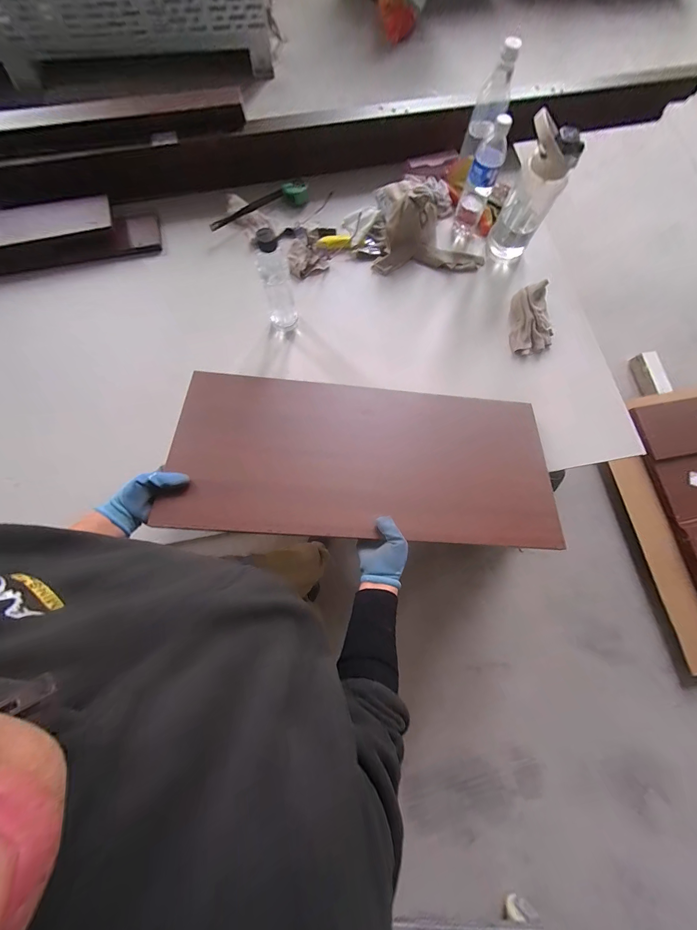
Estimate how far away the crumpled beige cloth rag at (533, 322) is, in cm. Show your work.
Edge pixels: (529, 285), (536, 354)
Actual span ≈ 17.8 cm
Span in the image = √((536 - 529)² + (354 - 285)²) = 69 px
Focal length ≈ 300 px
Distance from the camera = focal length × actual span / span in the image = 300 × 17.8 / 69 = 77.4 cm
